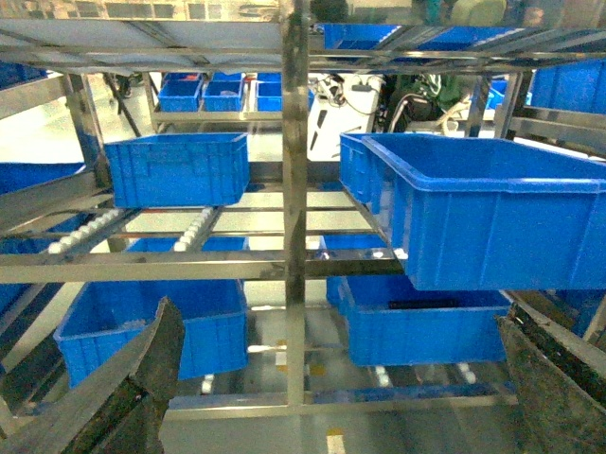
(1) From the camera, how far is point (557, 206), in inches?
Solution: 20.6 inches
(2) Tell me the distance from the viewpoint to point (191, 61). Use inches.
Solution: 34.3 inches
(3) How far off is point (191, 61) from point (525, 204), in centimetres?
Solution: 75.2 centimetres
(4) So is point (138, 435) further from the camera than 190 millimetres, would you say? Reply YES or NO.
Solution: NO
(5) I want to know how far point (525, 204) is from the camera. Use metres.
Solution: 0.518 metres
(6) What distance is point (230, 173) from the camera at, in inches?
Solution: 37.8 inches
